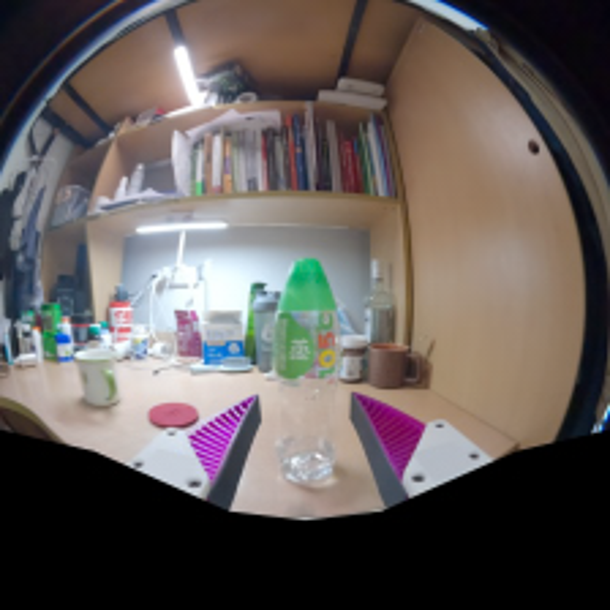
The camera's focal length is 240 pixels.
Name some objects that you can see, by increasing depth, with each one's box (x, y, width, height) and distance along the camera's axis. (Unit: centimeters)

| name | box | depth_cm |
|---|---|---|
| clear plastic bottle | [272, 259, 66, 226] | 19.0 |
| red round coaster | [150, 403, 49, 25] | 30.3 |
| brown mug | [368, 343, 57, 46] | 48.8 |
| book | [302, 101, 17, 90] | 53.2 |
| book | [327, 120, 16, 71] | 56.2 |
| gray water bottle | [253, 291, 27, 82] | 60.3 |
| clear glass bottle | [365, 259, 30, 84] | 62.3 |

